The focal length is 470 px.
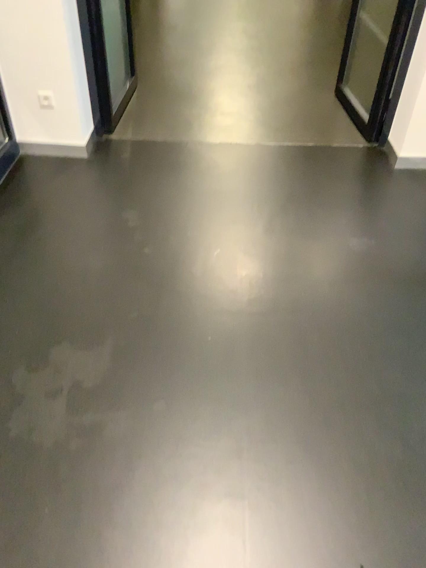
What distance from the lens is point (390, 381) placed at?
1727mm

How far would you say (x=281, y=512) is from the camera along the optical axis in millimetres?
1368

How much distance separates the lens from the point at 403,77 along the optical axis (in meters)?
2.80

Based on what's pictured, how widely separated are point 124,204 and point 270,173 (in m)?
0.92

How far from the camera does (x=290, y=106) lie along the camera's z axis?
3680mm

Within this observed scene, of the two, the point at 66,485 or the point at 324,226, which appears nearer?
the point at 66,485

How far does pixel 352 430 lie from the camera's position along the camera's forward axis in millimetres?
1573

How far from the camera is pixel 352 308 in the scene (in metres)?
2.01

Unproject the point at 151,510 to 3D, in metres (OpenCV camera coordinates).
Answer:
(-0.18, 0.66, 1.36)

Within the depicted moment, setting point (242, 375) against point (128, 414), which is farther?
point (242, 375)

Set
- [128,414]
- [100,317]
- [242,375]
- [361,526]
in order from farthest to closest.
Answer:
[100,317] > [242,375] > [128,414] > [361,526]

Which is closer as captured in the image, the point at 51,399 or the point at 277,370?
the point at 51,399

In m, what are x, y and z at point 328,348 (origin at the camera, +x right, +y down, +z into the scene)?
(0.45, 0.26, 1.84)

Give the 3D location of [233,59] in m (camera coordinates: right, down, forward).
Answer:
(0.18, -2.07, 4.38)

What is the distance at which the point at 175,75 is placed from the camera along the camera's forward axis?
407cm

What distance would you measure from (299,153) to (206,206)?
91cm

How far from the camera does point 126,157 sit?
9.80ft

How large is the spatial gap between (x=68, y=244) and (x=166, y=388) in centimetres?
97

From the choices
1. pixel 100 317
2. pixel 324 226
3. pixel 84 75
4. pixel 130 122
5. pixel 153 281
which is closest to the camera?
pixel 100 317

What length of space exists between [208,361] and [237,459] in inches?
15.7

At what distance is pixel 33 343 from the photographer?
181 cm

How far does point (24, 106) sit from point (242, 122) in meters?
1.50

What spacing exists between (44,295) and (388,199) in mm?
1904
